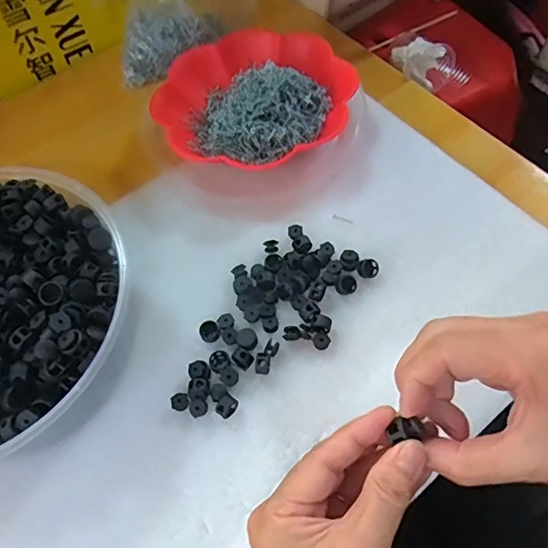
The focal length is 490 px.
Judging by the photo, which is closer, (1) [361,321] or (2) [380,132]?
(1) [361,321]

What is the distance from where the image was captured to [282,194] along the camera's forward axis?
0.513 metres

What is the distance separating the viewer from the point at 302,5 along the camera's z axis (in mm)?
687

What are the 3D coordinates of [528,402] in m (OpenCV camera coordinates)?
(0.116, 0.059, 0.225)

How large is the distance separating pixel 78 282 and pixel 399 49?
1.613ft

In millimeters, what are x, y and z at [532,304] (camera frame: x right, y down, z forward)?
(228, 27, 438)

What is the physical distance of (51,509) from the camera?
15.14 inches

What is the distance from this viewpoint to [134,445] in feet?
1.332

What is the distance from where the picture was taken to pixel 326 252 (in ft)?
1.530

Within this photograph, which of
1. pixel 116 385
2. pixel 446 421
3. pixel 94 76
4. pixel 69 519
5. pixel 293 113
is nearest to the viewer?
pixel 446 421

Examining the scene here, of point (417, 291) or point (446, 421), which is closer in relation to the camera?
point (446, 421)

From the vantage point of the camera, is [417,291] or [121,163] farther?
[121,163]

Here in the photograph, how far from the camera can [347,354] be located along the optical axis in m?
0.430

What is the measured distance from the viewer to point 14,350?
34.7 cm

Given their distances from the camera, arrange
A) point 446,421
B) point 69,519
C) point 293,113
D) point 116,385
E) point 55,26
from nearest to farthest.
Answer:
point 446,421 < point 69,519 < point 116,385 < point 293,113 < point 55,26

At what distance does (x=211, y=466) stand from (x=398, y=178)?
330 millimetres

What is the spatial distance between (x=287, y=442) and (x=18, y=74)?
568 mm

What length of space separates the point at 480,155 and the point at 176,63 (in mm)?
359

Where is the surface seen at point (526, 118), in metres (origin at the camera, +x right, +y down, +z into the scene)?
(0.548, -0.337, 1.074)

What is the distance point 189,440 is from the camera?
404 millimetres

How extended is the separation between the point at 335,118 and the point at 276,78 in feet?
0.252

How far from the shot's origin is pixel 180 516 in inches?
14.94

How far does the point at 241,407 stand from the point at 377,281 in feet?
0.548
